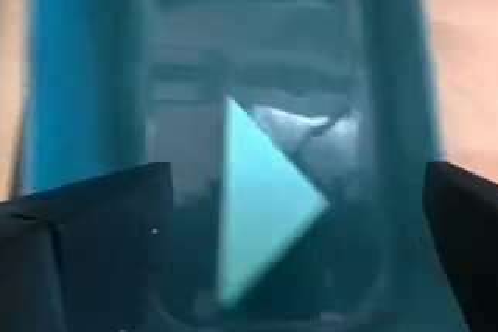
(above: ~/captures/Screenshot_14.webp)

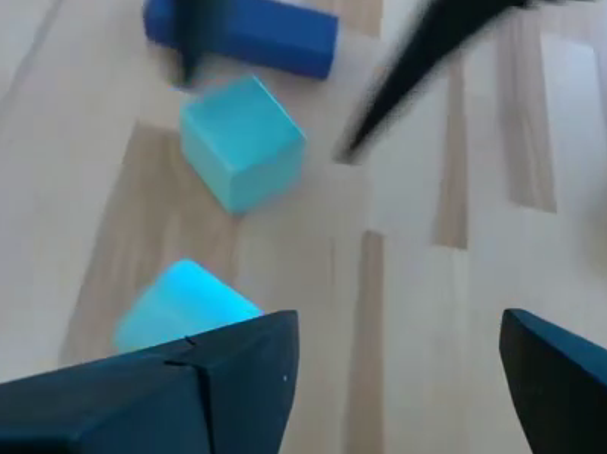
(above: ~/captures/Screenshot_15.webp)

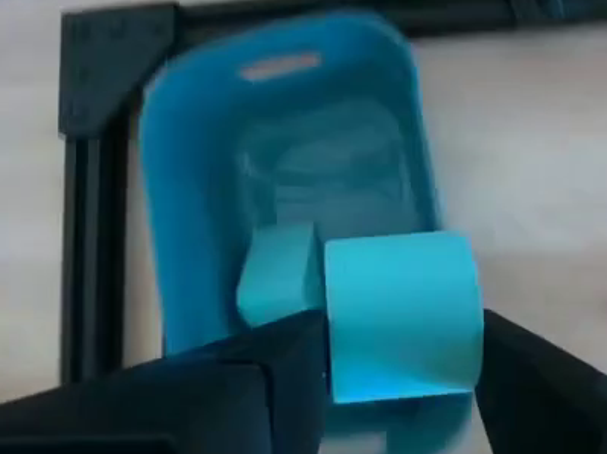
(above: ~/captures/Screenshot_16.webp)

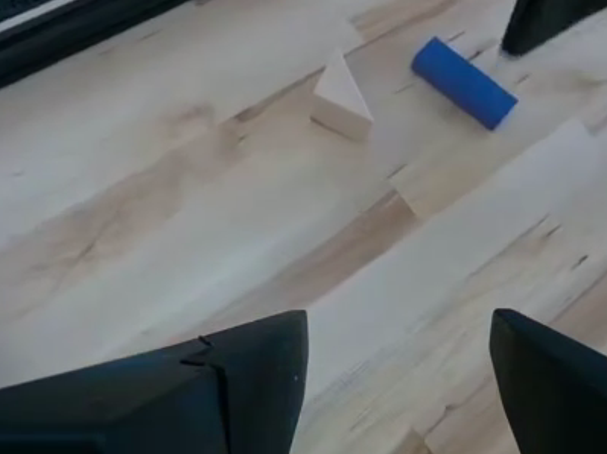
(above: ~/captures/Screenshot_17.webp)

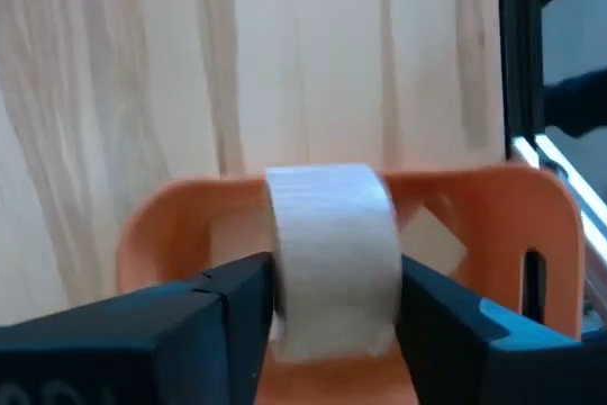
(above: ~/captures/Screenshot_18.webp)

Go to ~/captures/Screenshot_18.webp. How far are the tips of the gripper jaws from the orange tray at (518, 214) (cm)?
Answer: It measures 8.6 cm.
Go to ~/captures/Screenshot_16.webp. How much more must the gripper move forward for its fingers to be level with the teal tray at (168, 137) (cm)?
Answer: Approximately 10.6 cm.
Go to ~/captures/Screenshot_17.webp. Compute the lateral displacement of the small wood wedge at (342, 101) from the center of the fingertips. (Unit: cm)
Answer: Maybe 1.8 cm to the left.
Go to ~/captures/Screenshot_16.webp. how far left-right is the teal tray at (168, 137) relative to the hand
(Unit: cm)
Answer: Just about 8.6 cm to the left.
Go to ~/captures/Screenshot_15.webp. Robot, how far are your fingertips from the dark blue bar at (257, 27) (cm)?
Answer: About 15.2 cm straight-line.
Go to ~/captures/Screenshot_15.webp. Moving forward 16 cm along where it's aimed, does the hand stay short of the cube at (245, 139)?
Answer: no
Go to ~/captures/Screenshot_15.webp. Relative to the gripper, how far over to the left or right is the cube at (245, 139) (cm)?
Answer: Should be 4.7 cm to the left.
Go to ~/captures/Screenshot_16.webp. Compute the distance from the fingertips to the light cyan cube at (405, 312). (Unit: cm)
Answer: 1.6 cm.
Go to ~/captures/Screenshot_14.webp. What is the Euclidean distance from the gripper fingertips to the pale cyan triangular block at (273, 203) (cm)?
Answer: Roughly 4.8 cm.
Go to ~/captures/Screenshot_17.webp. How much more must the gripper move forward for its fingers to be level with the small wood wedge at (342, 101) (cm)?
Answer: Something like 22.4 cm.
